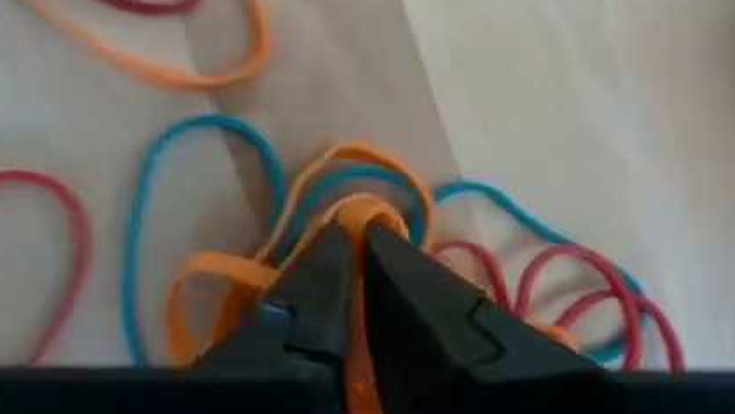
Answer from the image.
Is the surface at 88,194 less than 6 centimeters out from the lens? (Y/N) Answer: N.
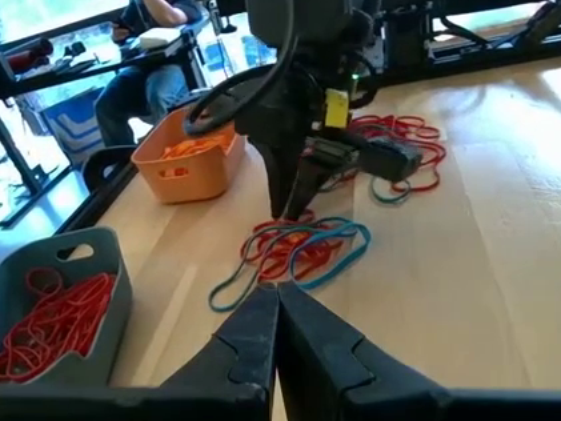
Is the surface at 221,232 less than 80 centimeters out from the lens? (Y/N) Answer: Y.
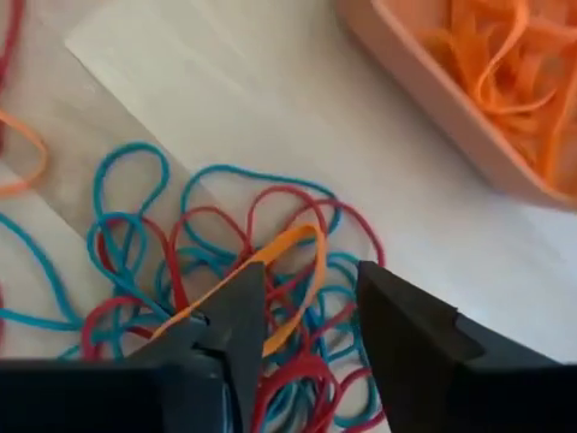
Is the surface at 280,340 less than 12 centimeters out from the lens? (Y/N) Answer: N.
